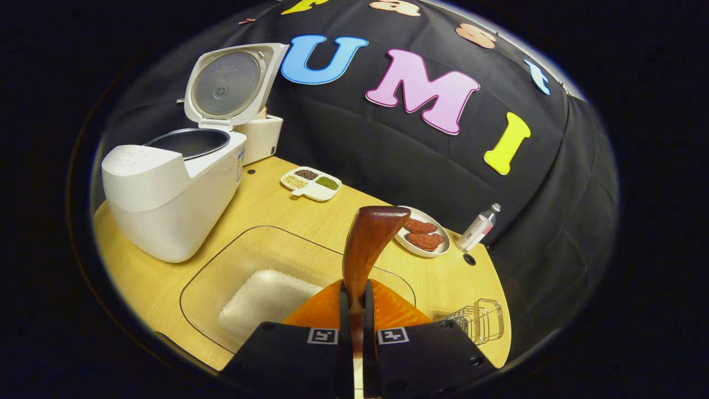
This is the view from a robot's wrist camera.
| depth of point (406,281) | 30.3 centimetres |
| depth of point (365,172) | 66.7 centimetres |
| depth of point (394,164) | 63.1 centimetres |
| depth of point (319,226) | 36.7 centimetres |
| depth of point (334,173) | 69.2 centimetres |
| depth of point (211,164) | 17.3 centimetres |
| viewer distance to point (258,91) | 23.2 centimetres |
